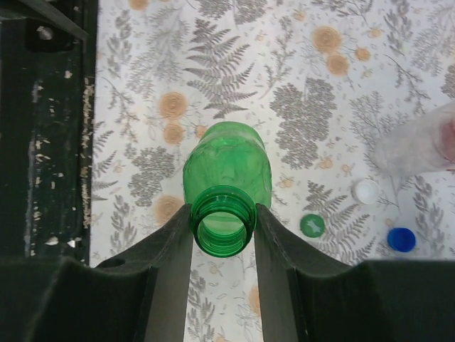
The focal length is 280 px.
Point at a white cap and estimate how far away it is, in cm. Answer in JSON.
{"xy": [365, 190], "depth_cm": 36.5}
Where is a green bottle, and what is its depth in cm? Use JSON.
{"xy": [226, 170], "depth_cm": 15.2}
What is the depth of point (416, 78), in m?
0.383
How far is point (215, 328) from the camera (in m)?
0.355
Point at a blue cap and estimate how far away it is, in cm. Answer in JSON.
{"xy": [400, 238], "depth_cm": 34.8}
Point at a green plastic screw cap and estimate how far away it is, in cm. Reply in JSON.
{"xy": [311, 224], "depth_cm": 35.3}
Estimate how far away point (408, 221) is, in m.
0.360
